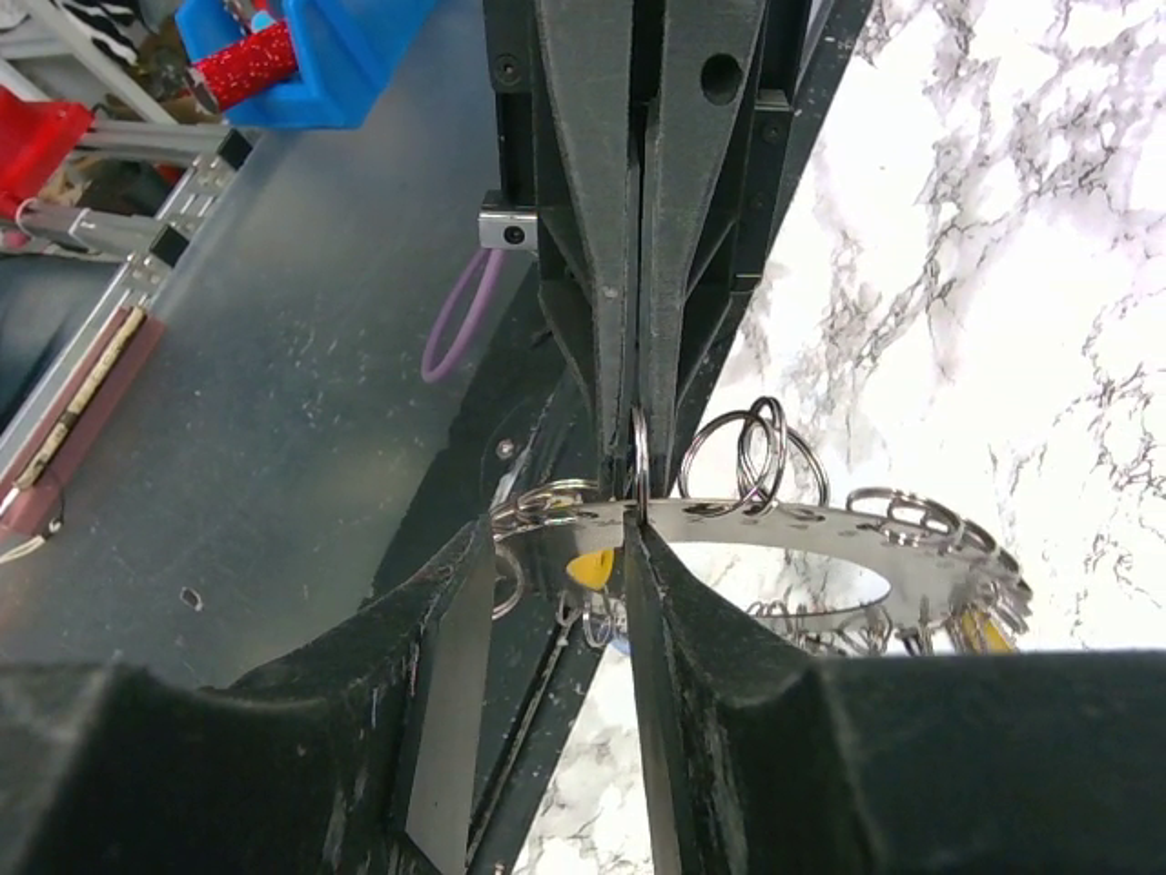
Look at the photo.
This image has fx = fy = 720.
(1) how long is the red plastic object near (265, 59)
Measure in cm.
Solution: 9 cm
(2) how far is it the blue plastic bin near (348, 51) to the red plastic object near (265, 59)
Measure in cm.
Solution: 7 cm
